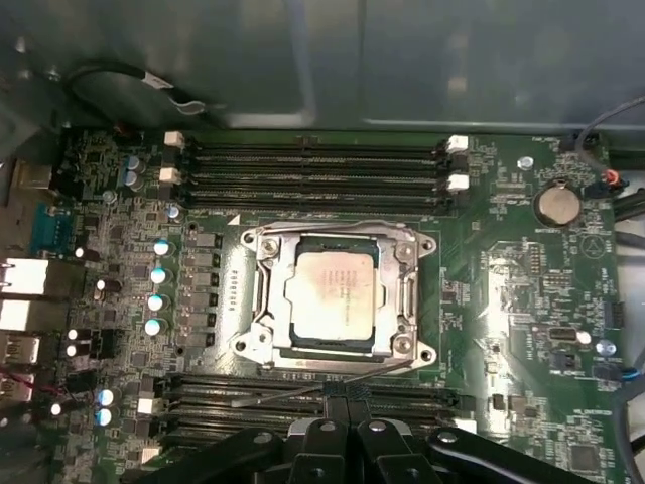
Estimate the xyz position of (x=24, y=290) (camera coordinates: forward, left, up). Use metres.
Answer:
(0.189, 0.143, -0.021)

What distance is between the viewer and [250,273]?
0.214m

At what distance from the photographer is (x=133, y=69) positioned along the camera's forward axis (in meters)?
0.179

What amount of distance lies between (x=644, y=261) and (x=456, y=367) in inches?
4.86

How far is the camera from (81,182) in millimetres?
227

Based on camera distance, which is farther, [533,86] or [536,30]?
[533,86]

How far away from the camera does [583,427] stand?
19.2 centimetres

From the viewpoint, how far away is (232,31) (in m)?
0.155

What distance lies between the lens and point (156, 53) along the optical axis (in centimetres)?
17.1

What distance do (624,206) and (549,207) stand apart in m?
0.051

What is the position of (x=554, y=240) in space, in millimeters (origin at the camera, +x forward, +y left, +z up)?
(207, -122, 3)

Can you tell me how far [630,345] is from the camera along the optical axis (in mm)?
208

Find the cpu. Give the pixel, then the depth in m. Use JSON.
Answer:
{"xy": [337, 293], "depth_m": 0.201}

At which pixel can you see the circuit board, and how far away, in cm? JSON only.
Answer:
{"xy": [525, 303], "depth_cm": 20.3}

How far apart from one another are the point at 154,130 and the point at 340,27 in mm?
136

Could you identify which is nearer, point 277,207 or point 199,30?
point 199,30

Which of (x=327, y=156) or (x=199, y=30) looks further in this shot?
(x=327, y=156)

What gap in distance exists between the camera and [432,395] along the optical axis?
0.641 feet

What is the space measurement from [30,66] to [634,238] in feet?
1.017
